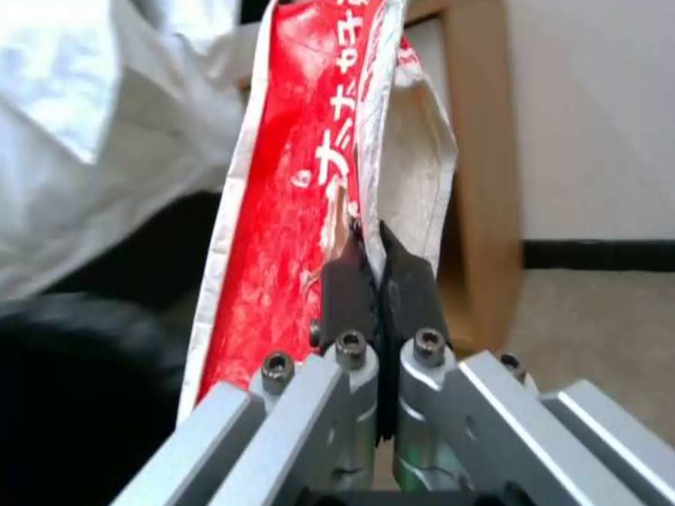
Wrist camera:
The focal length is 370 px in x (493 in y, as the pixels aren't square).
Q: Give me the depth of the surface at 463,110.
a. 0.830 meters
b. 0.456 meters
c. 2.753 meters
d. 1.511 meters
A: b.
Q: Give me the depth of the surface at 448,93.
a. 0.462 meters
b. 0.285 meters
A: a.
Q: Give me the depth of the surface at 546,244.
a. 1.583 meters
b. 0.780 meters
c. 3.215 meters
A: b.
Q: Give me the depth of the surface at 650,61.
a. 2.542 meters
b. 0.605 meters
c. 0.295 meters
d. 1.240 meters
A: b.
Q: Give me the depth of the surface at 105,235.
a. 1.014 meters
b. 0.507 meters
c. 0.254 meters
A: b.
Q: Give me the depth of the surface at 229,65.
a. 0.717 meters
b. 0.447 meters
A: a.
Q: How far does the camera sit from the surface at 494,154?
a. 0.550 meters
b. 0.055 meters
c. 0.256 meters
d. 0.119 meters
A: a.
Q: Please give distance of the surface at 105,235 from the surface at 229,65.
a. 0.069 meters
b. 0.352 meters
c. 0.205 meters
d. 0.119 meters
A: b.
